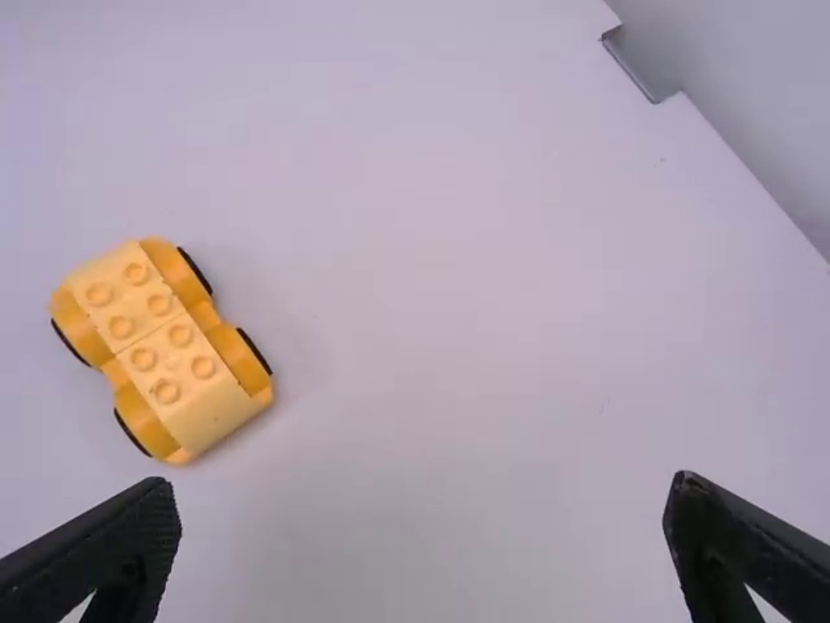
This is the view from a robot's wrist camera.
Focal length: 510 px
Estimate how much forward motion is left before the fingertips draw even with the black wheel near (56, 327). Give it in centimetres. Approximately 11.3 centimetres
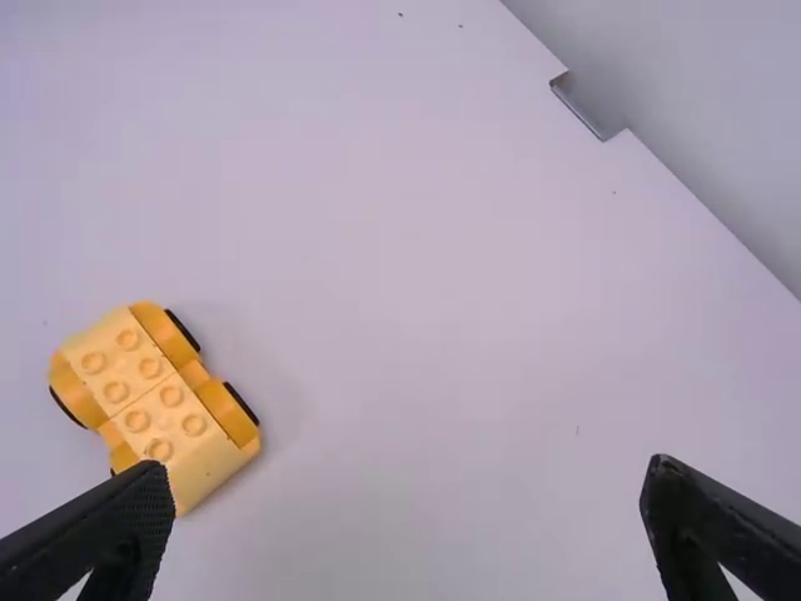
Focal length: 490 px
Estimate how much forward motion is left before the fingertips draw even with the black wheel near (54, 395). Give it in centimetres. Approximately 10.1 centimetres
